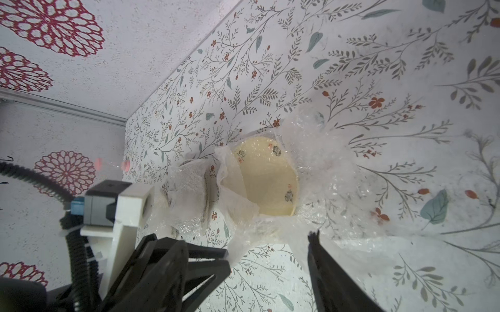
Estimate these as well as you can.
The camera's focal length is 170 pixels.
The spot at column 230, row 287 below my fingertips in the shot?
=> yes
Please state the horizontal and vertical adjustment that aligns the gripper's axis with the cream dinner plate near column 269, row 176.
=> 35 mm right, then 77 mm down
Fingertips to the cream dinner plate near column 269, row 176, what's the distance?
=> 204 mm
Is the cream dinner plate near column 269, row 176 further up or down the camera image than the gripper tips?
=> up
